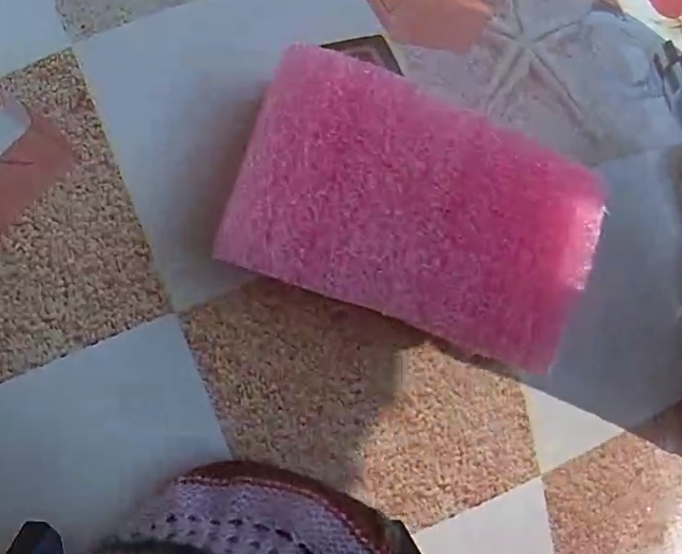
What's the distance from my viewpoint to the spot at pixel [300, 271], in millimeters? 97 millimeters.
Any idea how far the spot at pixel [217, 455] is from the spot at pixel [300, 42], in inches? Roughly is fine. 4 inches.
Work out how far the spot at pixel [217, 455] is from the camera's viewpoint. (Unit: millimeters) 112 millimeters.
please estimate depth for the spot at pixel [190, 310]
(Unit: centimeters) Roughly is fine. 11 centimeters.
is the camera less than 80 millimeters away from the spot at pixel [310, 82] No.
